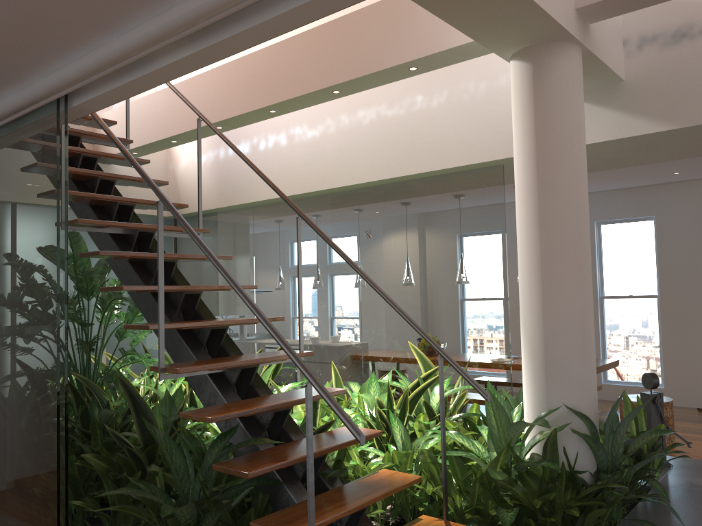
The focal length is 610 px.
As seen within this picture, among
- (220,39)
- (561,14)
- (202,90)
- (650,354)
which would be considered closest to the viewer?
(220,39)

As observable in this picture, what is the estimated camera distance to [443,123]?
4.02 meters

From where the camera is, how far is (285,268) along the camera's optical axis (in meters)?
5.15

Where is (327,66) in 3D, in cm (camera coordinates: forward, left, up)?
(366, 14, 119)

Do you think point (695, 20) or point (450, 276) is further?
point (450, 276)

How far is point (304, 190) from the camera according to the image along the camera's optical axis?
4819 mm

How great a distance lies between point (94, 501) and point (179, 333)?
0.86 meters

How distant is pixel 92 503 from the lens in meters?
2.77

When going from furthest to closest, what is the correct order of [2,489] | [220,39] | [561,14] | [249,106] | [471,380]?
1. [249,106]
2. [2,489]
3. [561,14]
4. [471,380]
5. [220,39]

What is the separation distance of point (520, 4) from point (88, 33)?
160cm

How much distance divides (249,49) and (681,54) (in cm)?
345

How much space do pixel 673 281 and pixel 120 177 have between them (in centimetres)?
659

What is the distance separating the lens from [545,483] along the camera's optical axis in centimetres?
251

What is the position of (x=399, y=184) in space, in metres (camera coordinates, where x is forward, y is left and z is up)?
(4.42, -0.35, 0.57)

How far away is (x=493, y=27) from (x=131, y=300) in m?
2.70

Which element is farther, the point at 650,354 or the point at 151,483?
the point at 650,354

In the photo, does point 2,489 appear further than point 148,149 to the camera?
No

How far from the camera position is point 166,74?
221 centimetres

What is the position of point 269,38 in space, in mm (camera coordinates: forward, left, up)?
(1923, 257, 710)

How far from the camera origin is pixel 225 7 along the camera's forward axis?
172cm

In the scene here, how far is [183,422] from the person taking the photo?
10.5ft

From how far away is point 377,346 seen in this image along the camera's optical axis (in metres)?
4.51

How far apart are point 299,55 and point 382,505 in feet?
8.75
